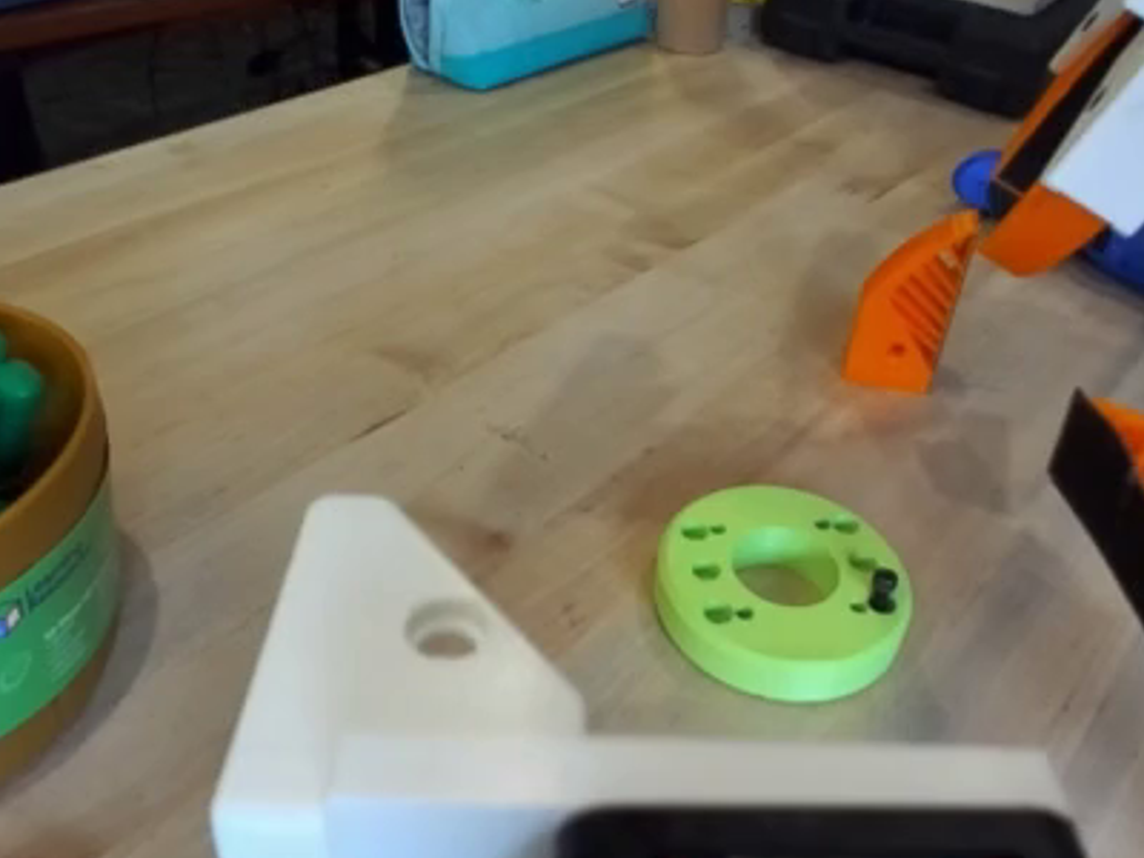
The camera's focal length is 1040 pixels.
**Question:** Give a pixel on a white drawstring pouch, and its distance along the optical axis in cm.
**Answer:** I don't see any white drawstring pouch in this image.

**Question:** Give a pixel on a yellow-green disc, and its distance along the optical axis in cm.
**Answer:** <779, 596>, 36.9 centimetres

